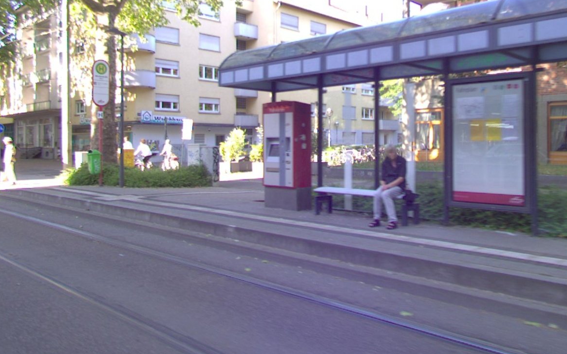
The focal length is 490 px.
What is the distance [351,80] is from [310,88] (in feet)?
2.91

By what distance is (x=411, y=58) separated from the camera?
5.87 m

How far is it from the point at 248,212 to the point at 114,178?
8.35m

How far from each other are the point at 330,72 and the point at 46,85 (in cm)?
5212

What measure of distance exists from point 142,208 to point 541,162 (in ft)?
24.1

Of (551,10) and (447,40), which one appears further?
(447,40)

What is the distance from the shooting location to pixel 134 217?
947 centimetres

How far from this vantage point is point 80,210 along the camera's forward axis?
441 inches

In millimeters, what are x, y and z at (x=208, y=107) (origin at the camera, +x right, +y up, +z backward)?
(-6469, 6002, -43269)

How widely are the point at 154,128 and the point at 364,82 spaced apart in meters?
32.8

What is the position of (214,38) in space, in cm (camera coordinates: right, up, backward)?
(-607, 1200, -4328)

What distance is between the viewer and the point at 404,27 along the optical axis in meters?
6.18

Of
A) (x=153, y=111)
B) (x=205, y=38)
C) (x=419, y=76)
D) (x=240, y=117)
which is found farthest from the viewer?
(x=240, y=117)

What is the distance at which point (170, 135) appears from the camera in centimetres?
4091

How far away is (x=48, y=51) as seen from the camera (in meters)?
49.9

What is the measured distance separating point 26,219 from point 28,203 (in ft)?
6.47

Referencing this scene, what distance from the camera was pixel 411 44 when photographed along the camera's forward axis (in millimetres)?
5876

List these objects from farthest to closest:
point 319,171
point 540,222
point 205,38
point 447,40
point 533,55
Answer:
1. point 205,38
2. point 319,171
3. point 540,222
4. point 533,55
5. point 447,40

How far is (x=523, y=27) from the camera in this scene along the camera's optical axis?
488 centimetres

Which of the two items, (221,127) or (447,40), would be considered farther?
(221,127)

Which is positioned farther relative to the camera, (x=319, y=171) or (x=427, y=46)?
(x=319, y=171)

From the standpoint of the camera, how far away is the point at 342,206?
920cm

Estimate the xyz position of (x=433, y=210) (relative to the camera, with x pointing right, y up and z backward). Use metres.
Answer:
(2.45, -0.53, -7.80)
